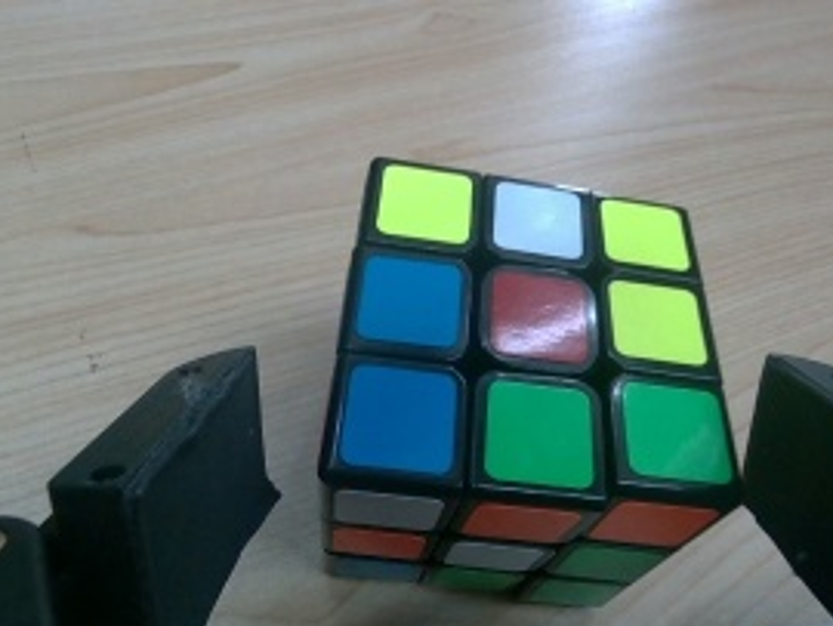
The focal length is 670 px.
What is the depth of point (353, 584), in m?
0.131
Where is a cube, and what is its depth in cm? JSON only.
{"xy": [532, 396], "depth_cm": 8.0}
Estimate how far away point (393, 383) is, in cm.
7.9
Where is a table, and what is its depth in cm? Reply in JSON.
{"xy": [23, 186], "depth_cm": 16.8}
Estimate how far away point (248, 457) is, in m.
0.089
